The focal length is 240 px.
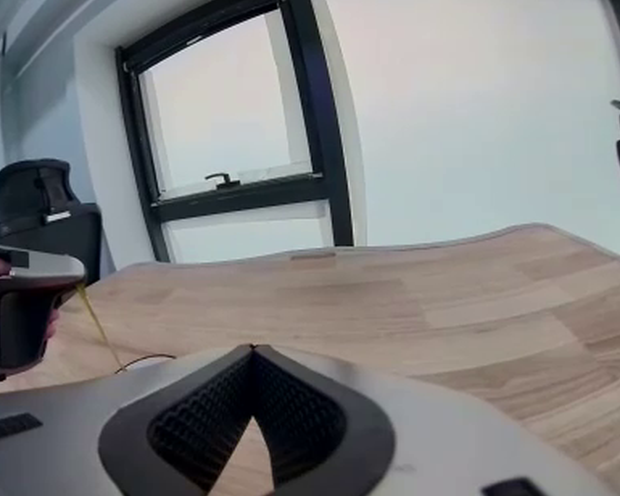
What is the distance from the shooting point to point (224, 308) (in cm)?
43.2

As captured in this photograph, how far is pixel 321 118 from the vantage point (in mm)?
776

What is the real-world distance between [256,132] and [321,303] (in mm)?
777

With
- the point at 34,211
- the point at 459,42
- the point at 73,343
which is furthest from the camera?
the point at 459,42

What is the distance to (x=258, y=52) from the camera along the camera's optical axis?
0.79 m

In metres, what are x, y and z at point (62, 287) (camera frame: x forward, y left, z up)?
(0.158, 0.228, -0.045)

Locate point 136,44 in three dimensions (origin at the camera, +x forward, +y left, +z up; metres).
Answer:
(0.740, 0.793, 0.977)

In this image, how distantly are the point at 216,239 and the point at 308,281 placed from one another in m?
0.72

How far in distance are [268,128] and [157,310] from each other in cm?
78.2

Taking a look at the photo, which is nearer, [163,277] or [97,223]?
[163,277]

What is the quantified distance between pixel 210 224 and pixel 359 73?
0.90 meters

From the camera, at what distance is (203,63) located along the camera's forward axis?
0.81 metres

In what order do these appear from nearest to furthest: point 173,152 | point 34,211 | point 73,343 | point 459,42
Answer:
point 73,343, point 34,211, point 459,42, point 173,152

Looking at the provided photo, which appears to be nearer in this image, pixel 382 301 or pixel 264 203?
pixel 382 301

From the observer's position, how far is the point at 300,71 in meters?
0.76

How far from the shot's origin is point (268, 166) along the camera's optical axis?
0.95 meters

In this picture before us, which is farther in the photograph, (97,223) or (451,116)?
(451,116)

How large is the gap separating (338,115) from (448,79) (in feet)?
1.49

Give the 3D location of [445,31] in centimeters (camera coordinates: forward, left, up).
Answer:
(69.0, -55.6, 78.6)

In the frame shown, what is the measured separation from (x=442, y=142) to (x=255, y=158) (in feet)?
2.41

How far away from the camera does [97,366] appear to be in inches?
10.73

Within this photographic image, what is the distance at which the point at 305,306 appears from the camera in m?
0.41

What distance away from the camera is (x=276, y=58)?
0.79m
